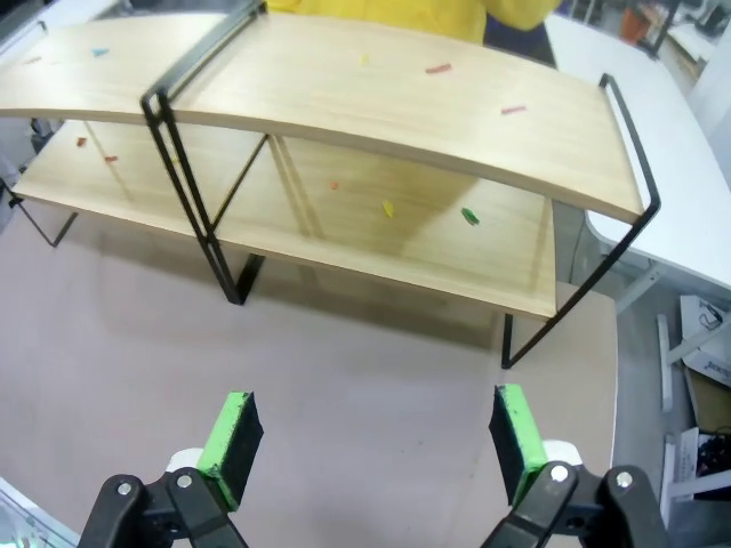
Question: Which is closer to where the photo was taken from, the shelves @ x=399, y=96 or point x=471, y=214?
Answer: The shelves @ x=399, y=96

Question: Which of point x=287, y=117 and point x=490, y=203 is at the front, depth-wise?
Answer: Point x=287, y=117

Question: Is point x=658, y=106 nearer to the camera than point x=540, y=305, or the other way round?
Answer: Point x=540, y=305

Question: Is point x=194, y=264 in excess of 150 cm from the lens? (yes/no)
Answer: No

Question: Tell me the distance from the viewpoint to point x=134, y=449. Roughly is fine.
Answer: Approx. 47 cm

Question: Please determine how far apart point x=490, y=203 and the shelves @ x=399, y=96 are. Roughly is fine.
Answer: Approx. 21 cm

